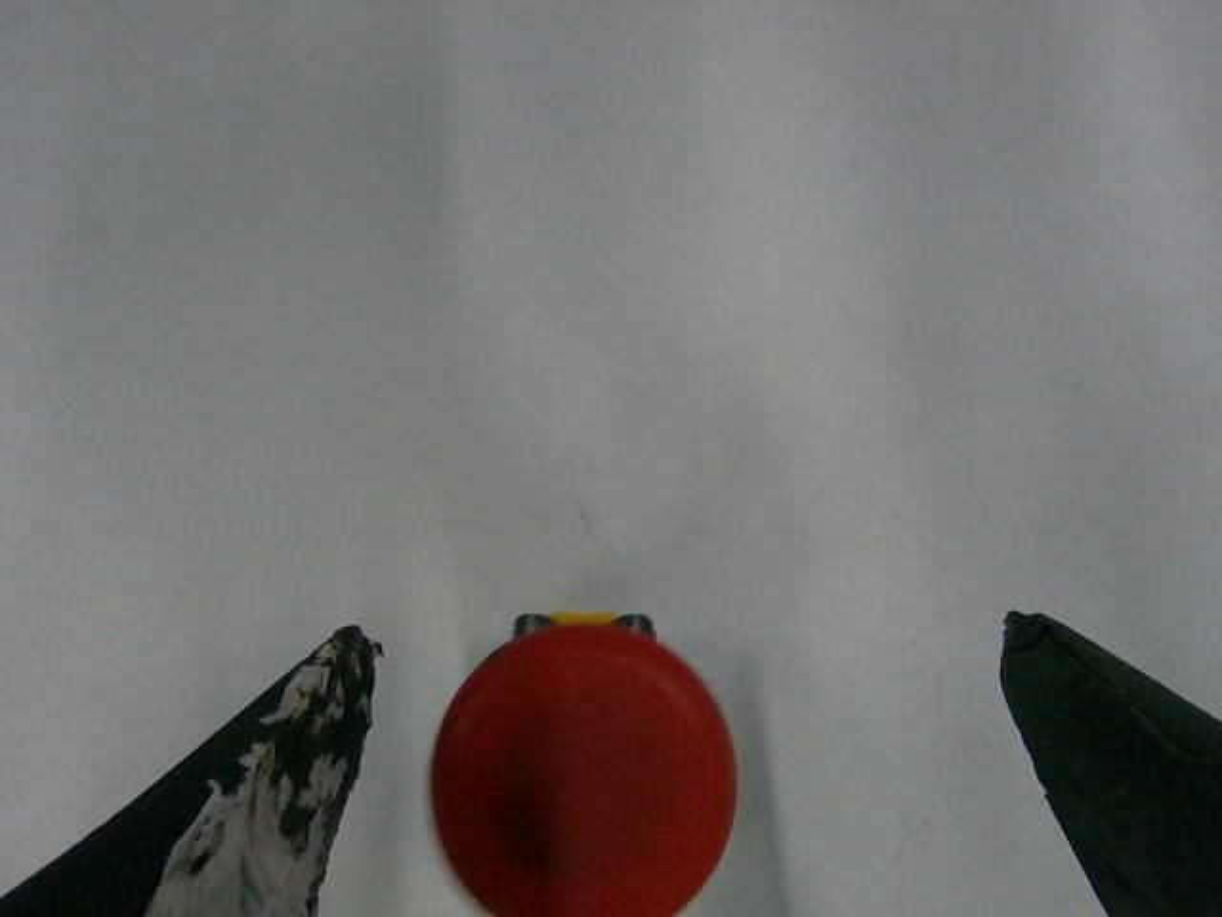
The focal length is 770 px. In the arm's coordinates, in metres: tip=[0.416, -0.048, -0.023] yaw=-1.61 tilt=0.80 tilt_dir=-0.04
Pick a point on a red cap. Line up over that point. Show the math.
Red cap: pixel (583, 770)
Where the gripper would land: (694, 649)
Offset right in the image ~ -0.014 m
Offset up in the image ~ -0.016 m
Image right, in the arm's axes = (cos(yaw), sin(yaw)) = (cos(-1.61), sin(-1.61)) = (-0.039, -0.999)
Image up, in the arm's axes = (-sin(yaw), cos(yaw)) = (0.999, -0.039)
Move = offset right * image right + offset up * image up = -0.014 * (-0.039, -0.999) + (-0.016) * (0.999, -0.039) = (-0.015, 0.015) m
New position = tip + move = (0.416, -0.048) + (-0.015, 0.015) = (0.401, -0.033) m
Distance to move = sqrt((-0.015)**2 + 0.015**2) = 0.021 m
Lined up before moving (within 0.02 m)? 0.021 >= 0.02, so no
